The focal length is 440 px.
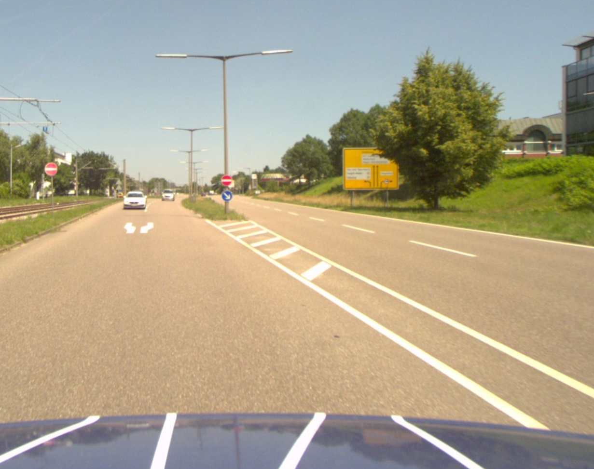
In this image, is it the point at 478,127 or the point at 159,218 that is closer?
the point at 159,218

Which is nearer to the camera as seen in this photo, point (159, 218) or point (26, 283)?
point (26, 283)

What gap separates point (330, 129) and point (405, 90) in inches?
1345

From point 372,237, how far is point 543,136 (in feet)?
192

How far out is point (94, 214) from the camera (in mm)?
26382

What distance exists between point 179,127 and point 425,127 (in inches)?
1188

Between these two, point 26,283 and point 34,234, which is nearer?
point 26,283

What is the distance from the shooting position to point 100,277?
7.98 meters

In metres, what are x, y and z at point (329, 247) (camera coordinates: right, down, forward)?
(0.71, 0.32, 13.57)

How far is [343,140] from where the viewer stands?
2552 inches

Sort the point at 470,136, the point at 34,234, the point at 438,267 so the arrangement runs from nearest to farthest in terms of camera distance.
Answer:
the point at 438,267 → the point at 34,234 → the point at 470,136

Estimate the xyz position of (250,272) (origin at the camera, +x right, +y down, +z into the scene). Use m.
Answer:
(-1.06, 0.78, 9.27)

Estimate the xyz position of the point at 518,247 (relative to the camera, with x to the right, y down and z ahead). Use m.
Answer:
(5.44, 0.26, 13.78)

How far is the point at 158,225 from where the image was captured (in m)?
19.6

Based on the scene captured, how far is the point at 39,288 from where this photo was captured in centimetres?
687

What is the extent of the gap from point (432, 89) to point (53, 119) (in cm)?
2353

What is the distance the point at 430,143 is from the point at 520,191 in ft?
30.4

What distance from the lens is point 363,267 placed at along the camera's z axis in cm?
1021

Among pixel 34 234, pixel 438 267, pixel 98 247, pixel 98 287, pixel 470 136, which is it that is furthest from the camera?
pixel 470 136

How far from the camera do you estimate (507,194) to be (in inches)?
1406

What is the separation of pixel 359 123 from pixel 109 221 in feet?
133

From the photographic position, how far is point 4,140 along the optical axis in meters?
66.4

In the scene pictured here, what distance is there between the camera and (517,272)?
32.9 ft
